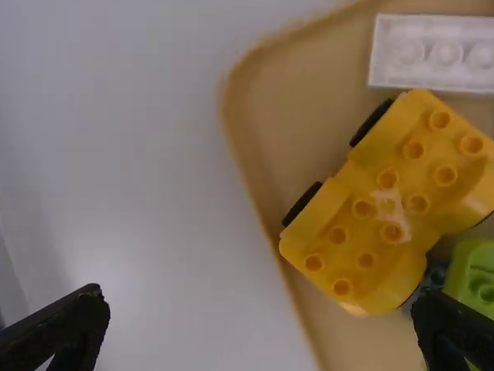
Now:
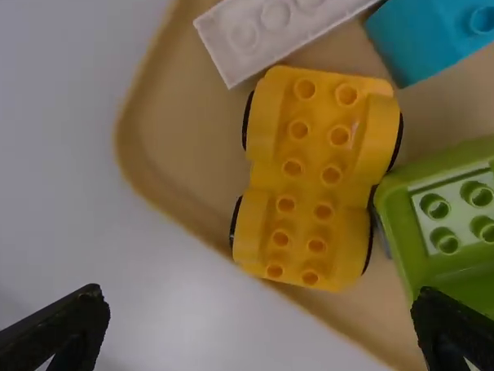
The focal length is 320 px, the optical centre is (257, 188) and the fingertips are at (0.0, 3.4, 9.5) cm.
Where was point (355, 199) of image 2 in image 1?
[424, 237]
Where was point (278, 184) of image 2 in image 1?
[365, 187]
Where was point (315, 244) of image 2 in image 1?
[366, 257]
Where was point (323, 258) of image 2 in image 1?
[365, 276]
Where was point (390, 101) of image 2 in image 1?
out of view
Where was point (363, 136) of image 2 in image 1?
[471, 187]
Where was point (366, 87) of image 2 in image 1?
[488, 148]
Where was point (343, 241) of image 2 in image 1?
[396, 269]
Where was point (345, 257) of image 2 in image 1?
[388, 285]
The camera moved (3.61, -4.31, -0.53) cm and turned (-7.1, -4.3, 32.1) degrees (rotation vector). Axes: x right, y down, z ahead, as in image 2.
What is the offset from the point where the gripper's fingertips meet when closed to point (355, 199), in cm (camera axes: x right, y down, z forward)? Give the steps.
Match in image 1: (424, 237)
Lens distortion: small
Corrected for the turn = (424, 237) rotated by (7.1, 4.3, -32.1) degrees = (446, 93)
Shift in y = 93 - 199 = -106 px
Pixels from centre = 93 - 188 = -95 px
Depth = (focal length · move down - pixels from centre · move ahead) / shift = (320 · (-4.31) - (-95) · (-0.53)) / (-106) = (-1379.2 - 50.35) / (-106) = -1429.55 / (-106) = 13.5 cm
Right of the camera = (x - centre x) · depth / focal length = (355 - 257) · 13.5 / 320 = 4.1 cm
Down from the camera = (y - centre y) · depth / focal length = (199 - 188) · 13.5 / 320 = 0.5 cm
Offset = (right, down, depth) - fingertips = (4.1, 0.5, 13.5) - (0.0, 3.4, 9.5) = (4.1, -2.9, 4.0) cm
Between the fingers? no
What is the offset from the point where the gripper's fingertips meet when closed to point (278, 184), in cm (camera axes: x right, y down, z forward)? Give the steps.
Match in image 1: (365, 187)
Lens distortion: small
Corrected for the turn = (365, 187) rotated by (7.1, 4.3, -32.1) degrees = (365, 82)
Shift in y = 82 - 184 = -102 px
Pixels from centre = 82 - 188 = -106 px
Depth = (focal length · move down - pixels from centre · move ahead) / shift = (320 · (-4.31) - (-106) · (-0.53)) / (-102) = (-1379.2 - 56.18) / (-102) = -1435.38 / (-102) = 14.1 cm
Right of the camera = (x - centre x) · depth / focal length = (278 - 257) · 14.1 / 320 = 0.9 cm
Down from the camera = (y - centre y) · depth / focal length = (184 - 188) · 14.1 / 320 = -0.2 cm
Offset = (right, down, depth) - fingertips = (0.9, -0.2, 14.1) - (0.0, 3.4, 9.5) = (0.9, -3.6, 4.6) cm
Between the fingers? no
